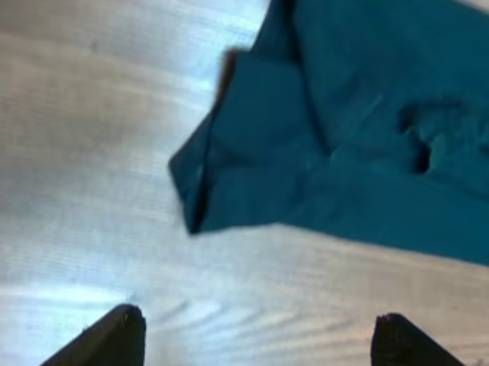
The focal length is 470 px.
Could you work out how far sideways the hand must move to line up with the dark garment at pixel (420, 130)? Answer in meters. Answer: 0.117 m to the right
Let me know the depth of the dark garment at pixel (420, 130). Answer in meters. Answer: 0.347 m
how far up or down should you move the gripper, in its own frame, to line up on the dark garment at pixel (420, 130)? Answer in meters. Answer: 0.059 m down
